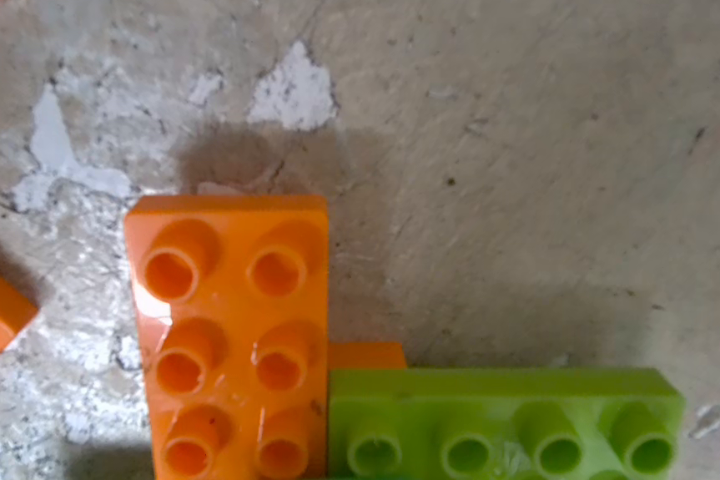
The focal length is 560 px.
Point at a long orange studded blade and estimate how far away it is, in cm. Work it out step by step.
Position in the image: (231, 353)
Opposite edges: (144, 375), (327, 373)
Span in pixels = √((327 − 144)² + (375 − 373)²) = 183 px
Physical span ≈ 3.0 cm
Depth = focal length × physical span ÷ span in pixels = 560 × 3.0 ÷ 183 = 9.2 cm
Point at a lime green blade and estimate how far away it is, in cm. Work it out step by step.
Position in the image: (508, 449)
Opposite edges: (329, 460), (675, 460)
Span in pixels = 675 − 329 = 346 px
Physical span ≈ 6.1 cm
Depth = focal length × physical span ÷ span in pixels = 560 × 6.1 ÷ 346 = 9.9 cm
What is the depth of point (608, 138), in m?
0.103
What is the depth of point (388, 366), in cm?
10.9
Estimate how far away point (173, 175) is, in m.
0.104
